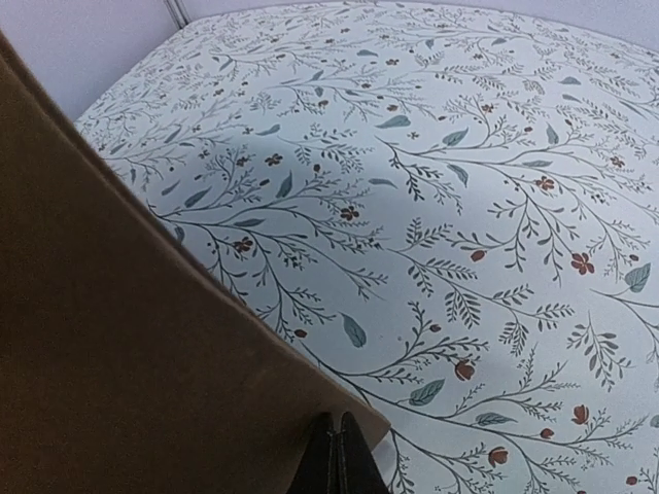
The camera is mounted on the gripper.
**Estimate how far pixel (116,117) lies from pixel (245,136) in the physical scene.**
0.322m.

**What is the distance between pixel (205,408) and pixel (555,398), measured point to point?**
0.194m.

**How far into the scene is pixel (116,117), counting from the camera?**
0.497m.

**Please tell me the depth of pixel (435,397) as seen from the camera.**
0.185m.

